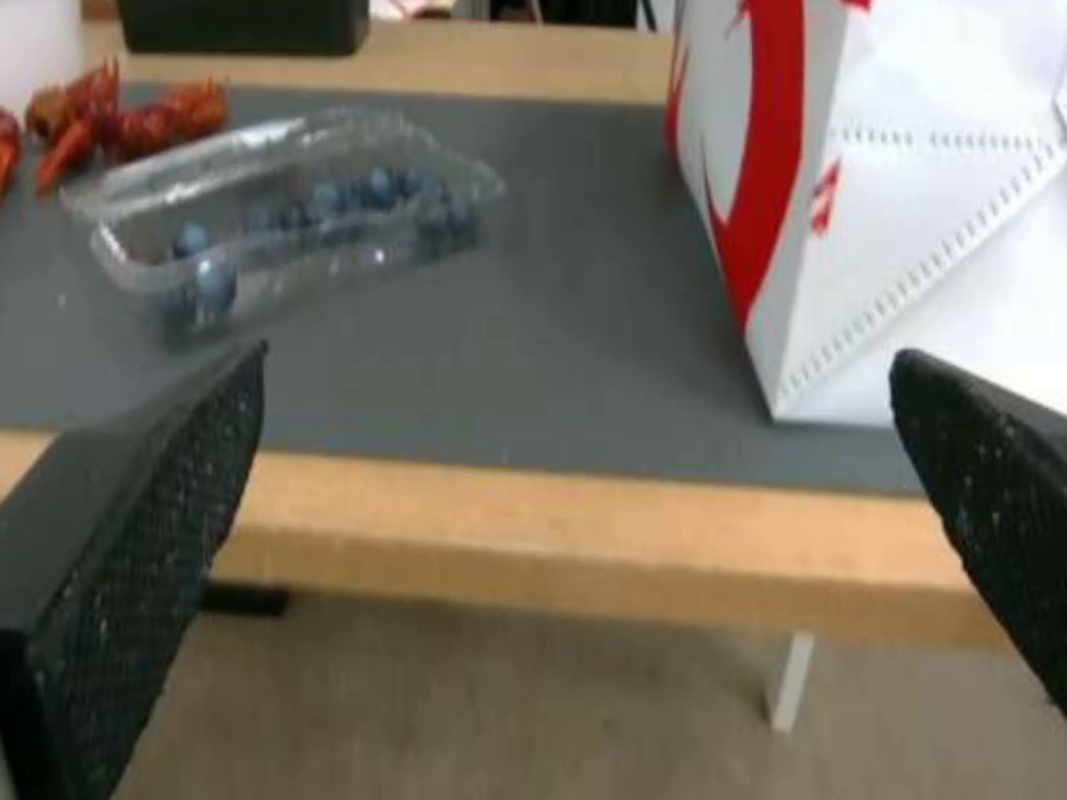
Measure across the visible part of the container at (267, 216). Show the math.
Real size: about 20.2 cm
Opposite edges: (103, 268), (462, 155)
Size in the image = sqrt((462 - 103)^2 + (268 - 155)^2) = 376 px
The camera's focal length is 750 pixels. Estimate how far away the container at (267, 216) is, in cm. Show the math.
Depth = focal length * real size / size in the image = 750 * 20.2 / 376 = 40.3 cm
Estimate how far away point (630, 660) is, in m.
1.187
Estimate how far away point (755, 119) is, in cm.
33.3
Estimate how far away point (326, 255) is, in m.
0.397
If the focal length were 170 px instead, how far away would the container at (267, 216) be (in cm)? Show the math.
Depth = focal length * real size / size in the image = 170 * 20.2 / 376 = 9.1 cm
